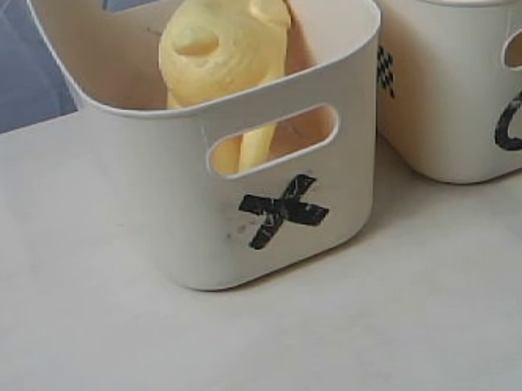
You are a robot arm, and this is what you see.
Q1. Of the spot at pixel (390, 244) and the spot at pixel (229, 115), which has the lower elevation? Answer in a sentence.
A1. The one that's lower is the spot at pixel (390, 244).

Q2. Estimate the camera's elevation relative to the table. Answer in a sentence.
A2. The camera is 0.355 metres above the table.

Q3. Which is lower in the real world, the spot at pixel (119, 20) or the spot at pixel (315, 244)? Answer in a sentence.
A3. The one that's lower is the spot at pixel (315, 244).

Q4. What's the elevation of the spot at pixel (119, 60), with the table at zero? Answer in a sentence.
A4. Relative to the table, the height of the spot at pixel (119, 60) is 0.057 metres.

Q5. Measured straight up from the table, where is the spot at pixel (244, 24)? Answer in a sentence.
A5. Relative to the table, the height of the spot at pixel (244, 24) is 0.113 metres.

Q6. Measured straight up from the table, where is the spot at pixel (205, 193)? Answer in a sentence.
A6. Measured up from the table, the spot at pixel (205, 193) is at 0.088 metres.

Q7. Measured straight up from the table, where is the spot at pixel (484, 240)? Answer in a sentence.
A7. The spot at pixel (484, 240) is 0.000 metres above the table.

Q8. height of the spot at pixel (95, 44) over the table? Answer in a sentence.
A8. Relative to the table, the height of the spot at pixel (95, 44) is 0.077 metres.

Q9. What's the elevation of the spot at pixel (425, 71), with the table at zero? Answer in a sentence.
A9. Relative to the table, the height of the spot at pixel (425, 71) is 0.101 metres.

